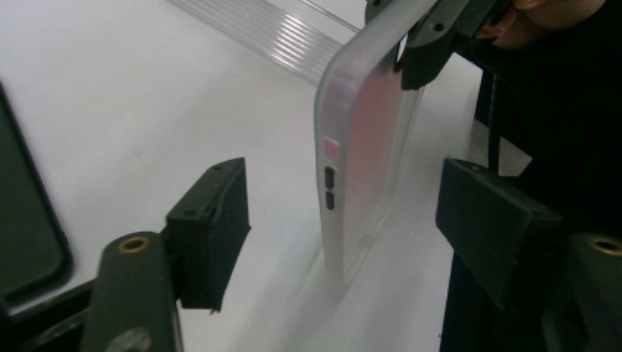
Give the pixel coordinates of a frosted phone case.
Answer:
(367,140)

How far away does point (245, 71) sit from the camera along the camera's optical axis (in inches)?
11.92

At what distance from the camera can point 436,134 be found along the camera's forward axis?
350 millimetres

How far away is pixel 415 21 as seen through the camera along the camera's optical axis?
98 mm

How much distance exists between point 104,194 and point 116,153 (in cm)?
3.2

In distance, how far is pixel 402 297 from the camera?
0.232m

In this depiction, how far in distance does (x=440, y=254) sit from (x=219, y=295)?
0.744 feet

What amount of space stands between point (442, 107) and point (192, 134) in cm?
28.8

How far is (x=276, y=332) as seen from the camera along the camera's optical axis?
0.625 feet

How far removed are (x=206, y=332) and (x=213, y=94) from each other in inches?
7.35

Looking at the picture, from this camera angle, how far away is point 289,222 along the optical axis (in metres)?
0.233

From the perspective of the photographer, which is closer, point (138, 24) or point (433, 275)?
point (433, 275)

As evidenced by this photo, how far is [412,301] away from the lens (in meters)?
0.232

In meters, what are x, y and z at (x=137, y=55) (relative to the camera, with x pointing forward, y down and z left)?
(0.269, -0.103, 0.148)

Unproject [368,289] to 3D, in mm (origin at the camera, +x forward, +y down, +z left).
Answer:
(226, 81, -41)

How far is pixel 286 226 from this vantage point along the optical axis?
230mm

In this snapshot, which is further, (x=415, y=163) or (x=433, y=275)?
(x=415, y=163)

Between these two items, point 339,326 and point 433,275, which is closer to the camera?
point 339,326
